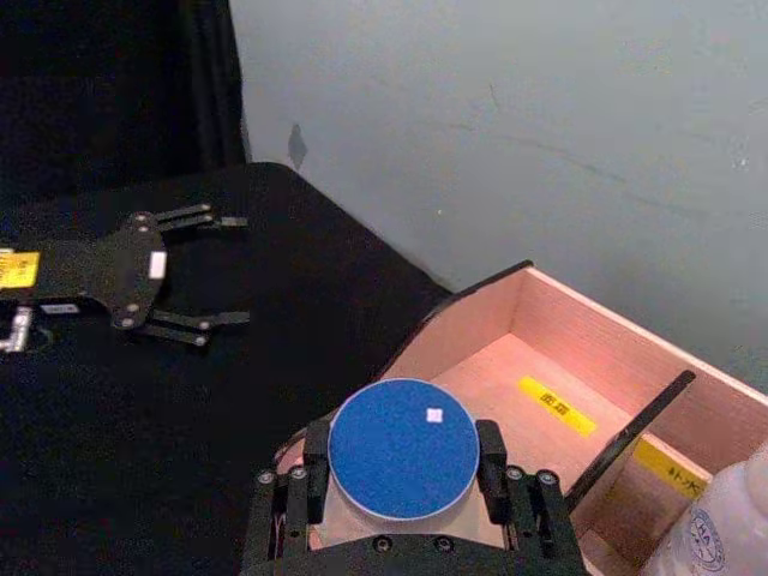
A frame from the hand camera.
[request] Can you estimate how wide the blue lid actually is? Reply in plain English.
[reply] The blue lid is approximately 45 millimetres in width.
[request] From where the camera stands, is the blue lid or the yellow label at [534, 389] closer? Reply in plain English.
[reply] Of the yellow label at [534, 389] and the blue lid, the one nearer the lens is the blue lid.
